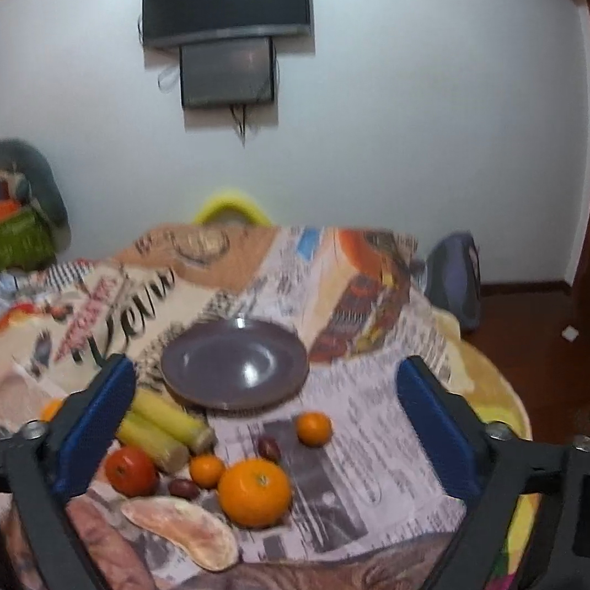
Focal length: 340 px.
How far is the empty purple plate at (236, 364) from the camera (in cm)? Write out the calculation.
Real size ≈ 19.0 cm
Edges: (161, 369), (309, 362)
Size in the image = sqrt((309 - 161)^2 + (369 - 362)^2) = 148 px
Distance from the camera = focal length * real size / size in the image = 340 * 19.0 / 148 = 43.6 cm
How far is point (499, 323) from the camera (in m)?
1.42
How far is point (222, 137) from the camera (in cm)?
142.0
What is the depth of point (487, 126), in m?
1.29
